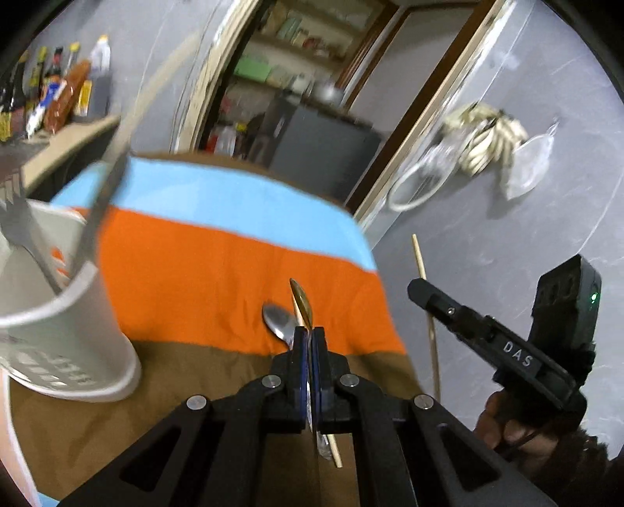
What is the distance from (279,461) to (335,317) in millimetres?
178

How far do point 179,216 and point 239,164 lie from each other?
0.648 feet

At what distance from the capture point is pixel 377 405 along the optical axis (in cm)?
6.3

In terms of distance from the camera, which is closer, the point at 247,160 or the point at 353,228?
the point at 353,228

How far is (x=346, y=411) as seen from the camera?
0.215 feet

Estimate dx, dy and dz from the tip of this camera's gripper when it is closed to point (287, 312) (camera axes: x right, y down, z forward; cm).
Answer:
(-2.2, 0.9, 11.9)

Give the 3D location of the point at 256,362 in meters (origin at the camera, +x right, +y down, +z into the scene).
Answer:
(-0.046, 0.081, 0.198)

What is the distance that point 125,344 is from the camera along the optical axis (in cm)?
11.6

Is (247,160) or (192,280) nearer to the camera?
(192,280)

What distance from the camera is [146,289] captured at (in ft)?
0.617

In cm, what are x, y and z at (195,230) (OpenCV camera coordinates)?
(-13.3, -4.8, 25.9)

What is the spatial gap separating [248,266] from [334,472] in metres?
0.230

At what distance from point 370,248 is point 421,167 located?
46.5cm

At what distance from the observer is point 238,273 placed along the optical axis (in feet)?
0.834

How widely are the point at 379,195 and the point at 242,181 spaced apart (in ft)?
2.097

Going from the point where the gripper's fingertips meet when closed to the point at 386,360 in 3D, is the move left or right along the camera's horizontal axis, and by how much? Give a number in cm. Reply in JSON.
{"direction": "right", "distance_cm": 9.8}

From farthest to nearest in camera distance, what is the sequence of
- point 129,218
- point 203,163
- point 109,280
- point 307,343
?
point 203,163
point 129,218
point 109,280
point 307,343

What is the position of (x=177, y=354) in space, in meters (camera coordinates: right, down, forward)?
(-0.108, 0.068, 0.169)

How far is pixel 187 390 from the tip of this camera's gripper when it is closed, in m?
0.112

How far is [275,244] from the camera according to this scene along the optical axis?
12.36 inches

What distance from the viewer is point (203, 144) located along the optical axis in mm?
1217

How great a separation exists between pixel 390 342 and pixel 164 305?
0.275m

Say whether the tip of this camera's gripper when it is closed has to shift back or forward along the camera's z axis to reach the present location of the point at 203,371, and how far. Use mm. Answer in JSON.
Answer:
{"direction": "forward", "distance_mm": 39}

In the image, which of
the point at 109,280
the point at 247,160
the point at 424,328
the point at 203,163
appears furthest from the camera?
the point at 247,160

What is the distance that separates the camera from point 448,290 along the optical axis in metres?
0.679

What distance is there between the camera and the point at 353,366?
0.240 meters
